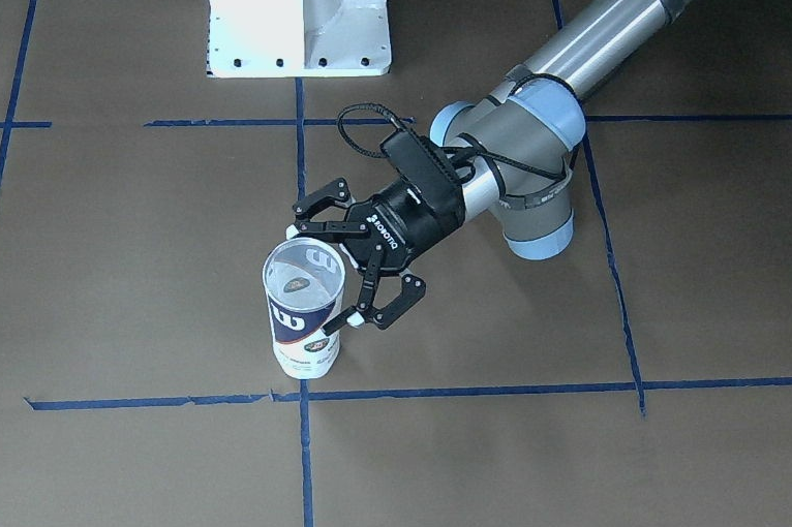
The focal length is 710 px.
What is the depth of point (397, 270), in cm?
67.6
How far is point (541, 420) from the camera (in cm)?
83.9
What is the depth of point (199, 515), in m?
0.78
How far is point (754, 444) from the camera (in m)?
0.84
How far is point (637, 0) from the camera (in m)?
0.79
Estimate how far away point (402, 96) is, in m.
1.02
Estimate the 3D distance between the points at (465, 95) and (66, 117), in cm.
55.8
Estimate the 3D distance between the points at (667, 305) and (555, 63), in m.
0.34
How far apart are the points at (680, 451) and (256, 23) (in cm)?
81.6
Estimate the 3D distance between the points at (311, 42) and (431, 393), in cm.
53.8
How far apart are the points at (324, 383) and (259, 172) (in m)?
0.31
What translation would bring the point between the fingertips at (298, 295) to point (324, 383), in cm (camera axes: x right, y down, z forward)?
1.9, 10.1, 15.2
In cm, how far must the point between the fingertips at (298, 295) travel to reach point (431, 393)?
24.1
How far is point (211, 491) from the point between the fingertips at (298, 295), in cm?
25.8
